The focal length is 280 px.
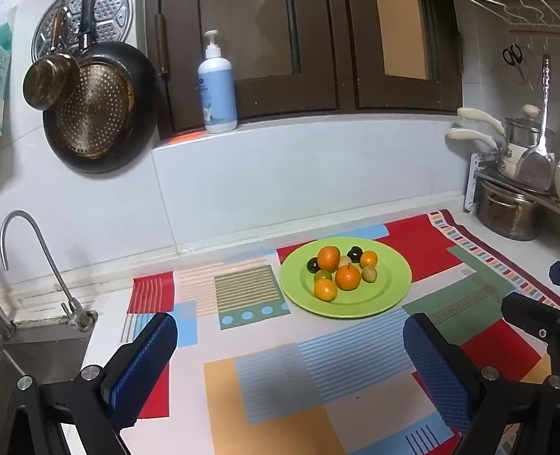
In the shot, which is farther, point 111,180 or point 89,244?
point 89,244

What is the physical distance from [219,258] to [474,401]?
0.487m

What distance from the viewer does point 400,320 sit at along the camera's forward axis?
34.5cm

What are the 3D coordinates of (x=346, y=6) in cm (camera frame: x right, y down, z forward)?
(13.5, -47.0, 42.9)

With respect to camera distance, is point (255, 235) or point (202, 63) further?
point (255, 235)

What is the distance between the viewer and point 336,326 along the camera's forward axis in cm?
35.5

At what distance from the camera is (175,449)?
0.203m

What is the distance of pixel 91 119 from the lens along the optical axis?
1.063 ft

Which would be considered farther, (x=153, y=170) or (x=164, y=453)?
(x=153, y=170)

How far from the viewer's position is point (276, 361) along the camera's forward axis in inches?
12.32

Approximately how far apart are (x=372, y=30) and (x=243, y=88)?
0.312m

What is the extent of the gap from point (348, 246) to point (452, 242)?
0.778 ft

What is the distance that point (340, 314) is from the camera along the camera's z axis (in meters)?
0.351

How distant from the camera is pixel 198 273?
1.591 feet

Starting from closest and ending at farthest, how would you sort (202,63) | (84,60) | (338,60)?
(84,60), (202,63), (338,60)

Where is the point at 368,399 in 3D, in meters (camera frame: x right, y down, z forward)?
(0.096, 0.187, 0.247)

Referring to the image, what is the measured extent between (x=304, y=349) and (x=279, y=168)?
305 millimetres

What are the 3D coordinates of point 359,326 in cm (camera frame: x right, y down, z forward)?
(10.9, 13.5, 34.9)

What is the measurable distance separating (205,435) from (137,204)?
1.255 feet

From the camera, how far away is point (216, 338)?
356 mm

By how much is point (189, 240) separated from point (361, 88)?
0.466m

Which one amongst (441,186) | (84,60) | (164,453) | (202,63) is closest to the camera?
(164,453)

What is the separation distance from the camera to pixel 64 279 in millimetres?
445
